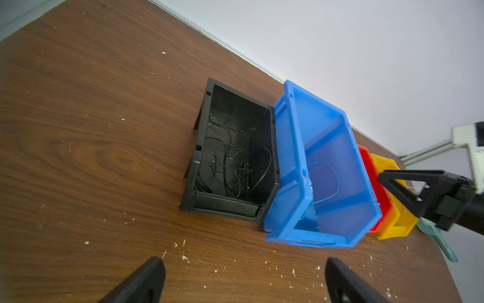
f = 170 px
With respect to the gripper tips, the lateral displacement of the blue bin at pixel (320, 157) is 17.1 centimetres to the right.
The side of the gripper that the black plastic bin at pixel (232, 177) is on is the left.
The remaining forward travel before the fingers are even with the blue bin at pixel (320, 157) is 27.6 centimetres.
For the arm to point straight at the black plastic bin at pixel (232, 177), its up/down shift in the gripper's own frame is 6.4 centimetres down.
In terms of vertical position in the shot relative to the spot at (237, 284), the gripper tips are further up.
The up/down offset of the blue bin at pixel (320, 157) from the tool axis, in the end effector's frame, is 6.6 centimetres down.
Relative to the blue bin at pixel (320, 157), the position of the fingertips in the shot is lower.
